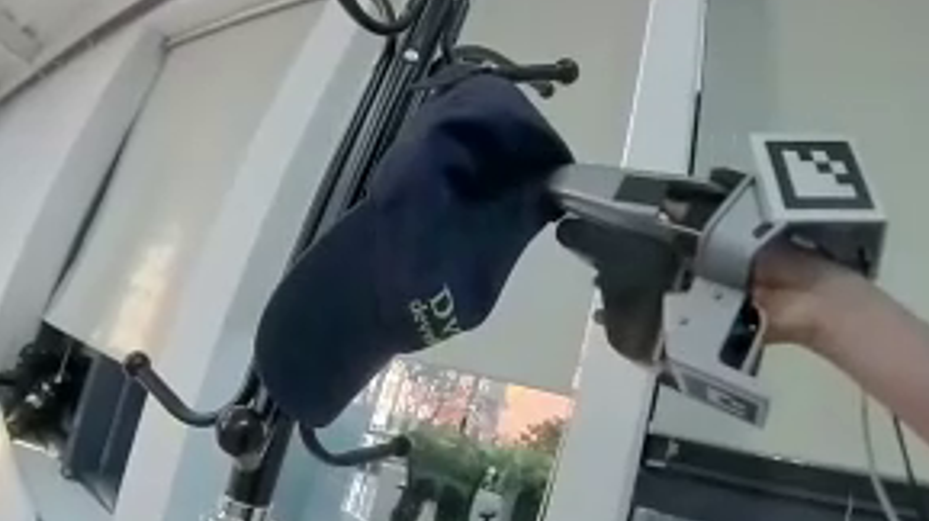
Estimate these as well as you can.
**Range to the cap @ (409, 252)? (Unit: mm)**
275 mm from the camera.

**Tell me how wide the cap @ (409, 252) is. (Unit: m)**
0.107 m or so.

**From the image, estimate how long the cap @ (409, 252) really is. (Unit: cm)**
That's around 25.3 cm.

